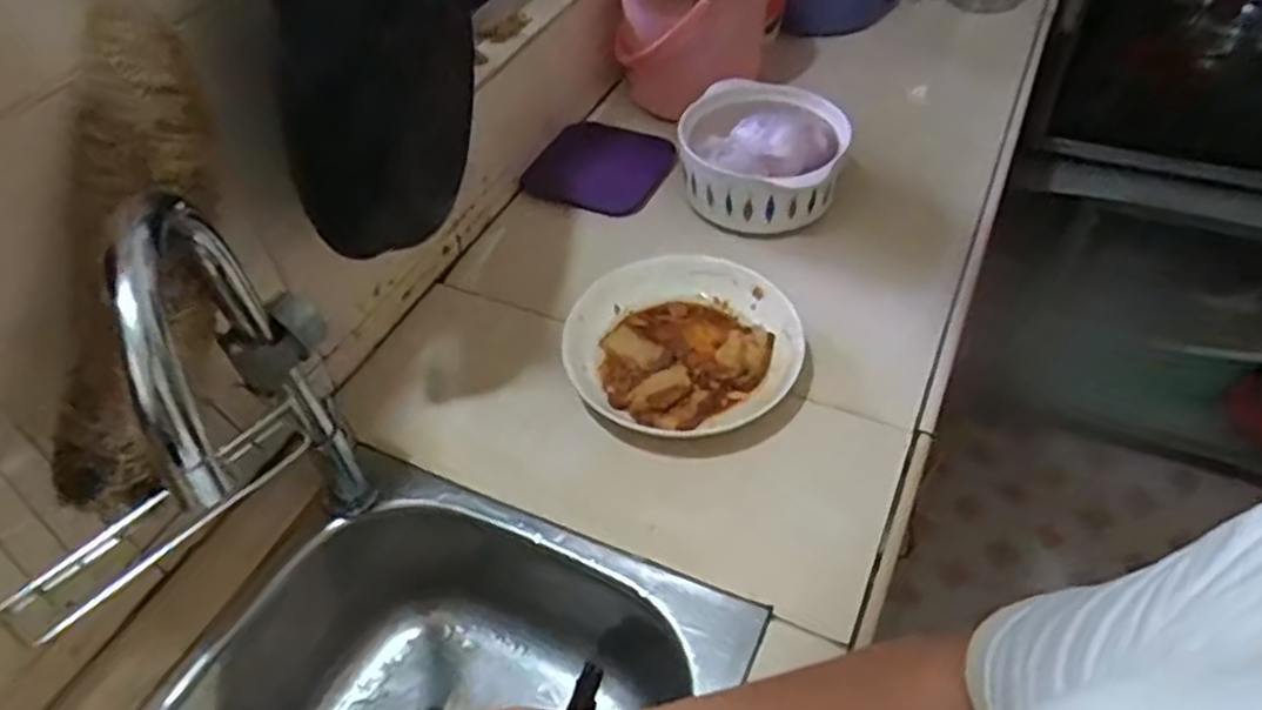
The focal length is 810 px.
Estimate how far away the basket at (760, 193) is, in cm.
86.9
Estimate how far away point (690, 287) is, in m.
0.714
